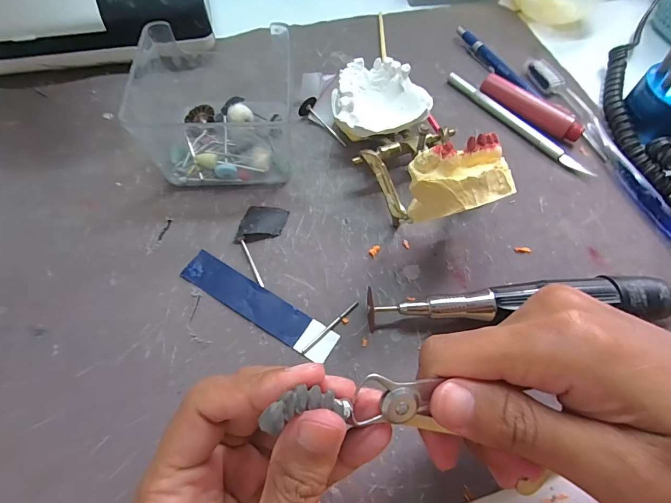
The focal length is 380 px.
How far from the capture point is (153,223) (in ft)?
0.829

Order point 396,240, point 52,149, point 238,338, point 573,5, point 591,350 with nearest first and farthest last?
1. point 591,350
2. point 238,338
3. point 396,240
4. point 52,149
5. point 573,5

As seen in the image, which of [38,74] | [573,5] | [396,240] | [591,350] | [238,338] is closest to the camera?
[591,350]

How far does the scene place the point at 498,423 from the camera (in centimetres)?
12.1

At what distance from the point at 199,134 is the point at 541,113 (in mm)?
261

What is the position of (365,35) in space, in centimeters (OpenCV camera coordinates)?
(2.8, -20.3, 35.9)

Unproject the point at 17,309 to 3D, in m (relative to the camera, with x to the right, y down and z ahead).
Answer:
(-0.185, 0.034, 0.224)

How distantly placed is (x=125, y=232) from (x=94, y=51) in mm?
159

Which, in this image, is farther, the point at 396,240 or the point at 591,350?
the point at 396,240

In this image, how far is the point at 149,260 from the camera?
0.240 m

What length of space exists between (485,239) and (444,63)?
0.184 meters

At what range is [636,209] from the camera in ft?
0.884

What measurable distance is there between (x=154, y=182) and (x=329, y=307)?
0.153 meters

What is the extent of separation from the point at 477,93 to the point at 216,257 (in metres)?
0.247

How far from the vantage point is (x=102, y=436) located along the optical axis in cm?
19.1

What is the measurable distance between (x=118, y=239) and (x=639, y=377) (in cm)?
27.2

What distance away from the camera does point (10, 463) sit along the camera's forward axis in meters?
0.185

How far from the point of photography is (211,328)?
8.67 inches

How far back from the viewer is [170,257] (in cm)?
24.0

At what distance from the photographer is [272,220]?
0.252 metres

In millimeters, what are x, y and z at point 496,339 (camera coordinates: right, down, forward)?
(55, 30, 127)

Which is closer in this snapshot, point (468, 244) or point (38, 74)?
point (468, 244)

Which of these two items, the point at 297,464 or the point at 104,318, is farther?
the point at 104,318
